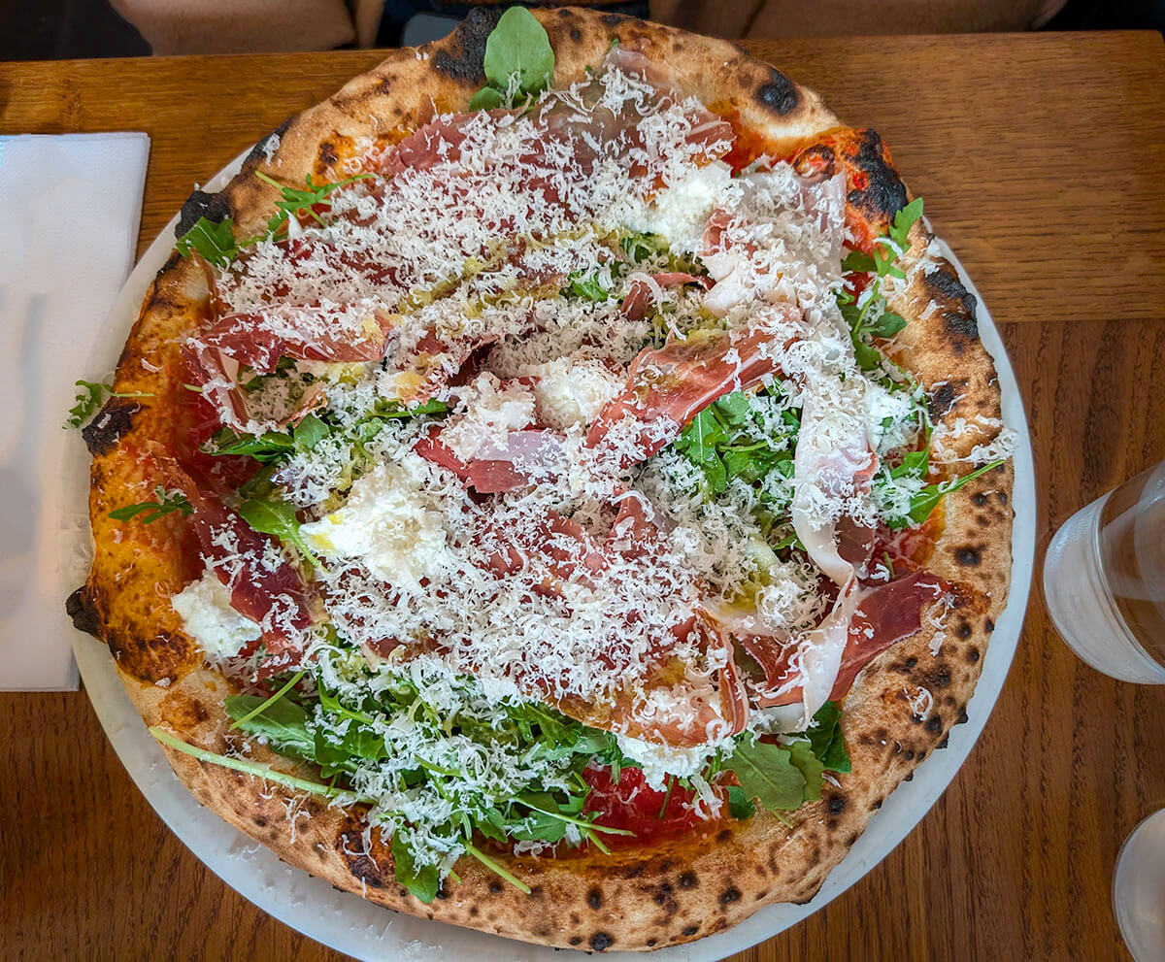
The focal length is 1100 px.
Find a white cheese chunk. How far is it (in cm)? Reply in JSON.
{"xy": [388, 525], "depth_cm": 36.7}
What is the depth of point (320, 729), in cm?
38.0
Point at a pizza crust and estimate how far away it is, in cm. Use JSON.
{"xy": [572, 883], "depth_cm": 37.0}
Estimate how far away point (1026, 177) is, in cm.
45.6
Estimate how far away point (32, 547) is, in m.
0.435
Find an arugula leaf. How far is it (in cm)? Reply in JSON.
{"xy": [250, 768], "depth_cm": 36.7}
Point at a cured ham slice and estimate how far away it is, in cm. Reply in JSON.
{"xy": [245, 564], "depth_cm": 37.3}
